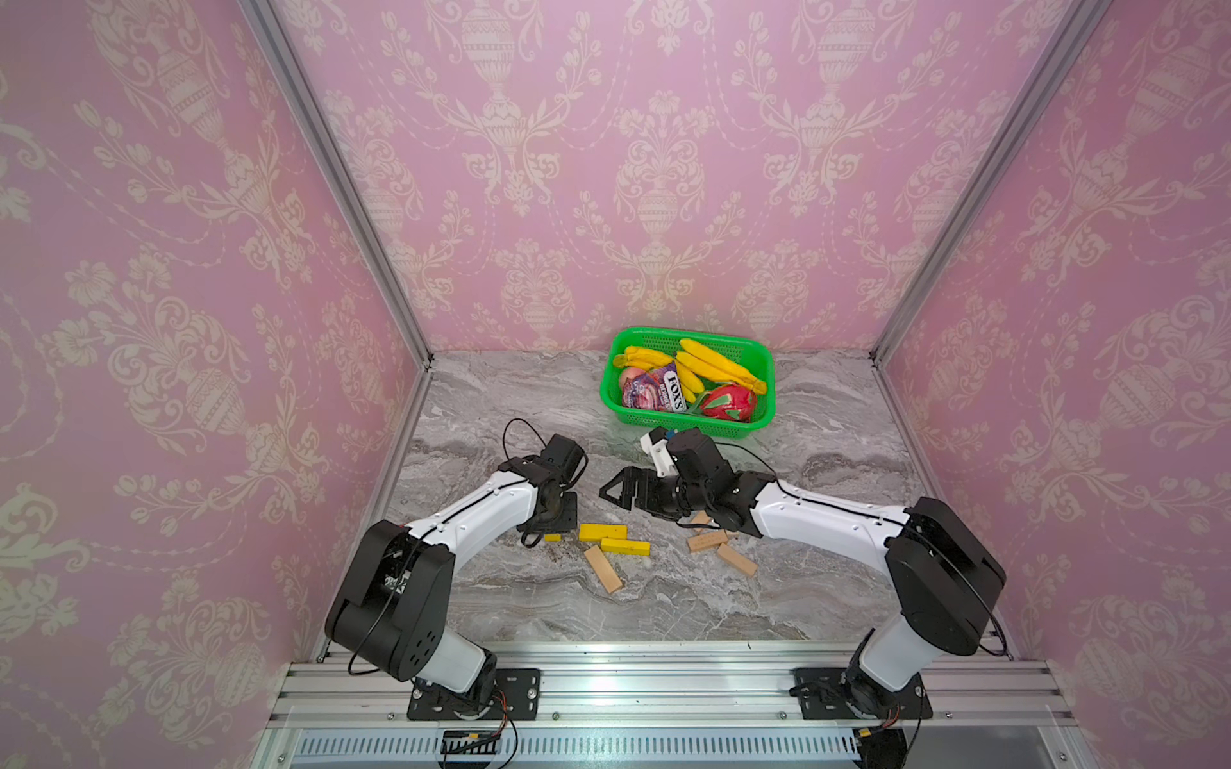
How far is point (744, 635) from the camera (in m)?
0.814
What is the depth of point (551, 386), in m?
1.174
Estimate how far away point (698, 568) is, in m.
0.886
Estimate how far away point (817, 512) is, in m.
0.550
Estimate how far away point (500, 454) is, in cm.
104.5
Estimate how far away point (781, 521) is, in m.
0.587
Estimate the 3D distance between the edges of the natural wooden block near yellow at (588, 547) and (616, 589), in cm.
9.0
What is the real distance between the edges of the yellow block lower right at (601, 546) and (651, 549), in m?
0.095
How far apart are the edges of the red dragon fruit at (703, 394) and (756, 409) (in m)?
0.118
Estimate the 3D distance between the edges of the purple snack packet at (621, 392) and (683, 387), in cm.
14.2
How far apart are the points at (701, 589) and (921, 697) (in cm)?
36.9
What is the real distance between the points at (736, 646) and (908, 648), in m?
0.323
